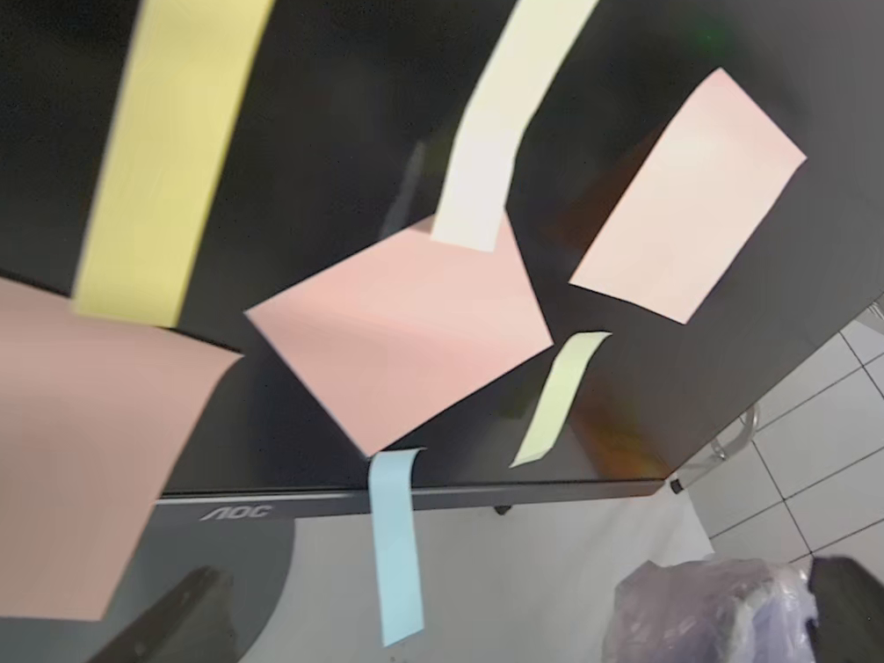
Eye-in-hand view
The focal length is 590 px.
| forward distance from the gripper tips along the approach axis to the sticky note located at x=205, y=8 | 5.4 cm. |
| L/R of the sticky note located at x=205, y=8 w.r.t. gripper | Left. |
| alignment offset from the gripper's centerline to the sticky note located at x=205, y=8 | 5.2 cm left and 7.6 cm up. |
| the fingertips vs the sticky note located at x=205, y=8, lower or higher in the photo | Lower. |
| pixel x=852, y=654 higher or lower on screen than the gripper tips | Lower. |
